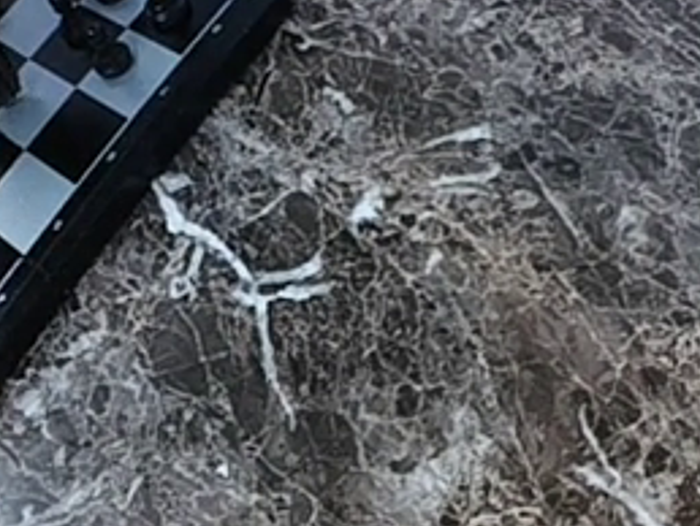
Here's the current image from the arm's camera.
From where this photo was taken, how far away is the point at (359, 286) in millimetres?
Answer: 306 mm
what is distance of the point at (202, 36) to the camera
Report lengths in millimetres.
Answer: 345 mm
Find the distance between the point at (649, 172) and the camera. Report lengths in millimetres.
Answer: 299 mm
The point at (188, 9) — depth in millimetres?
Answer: 349 mm
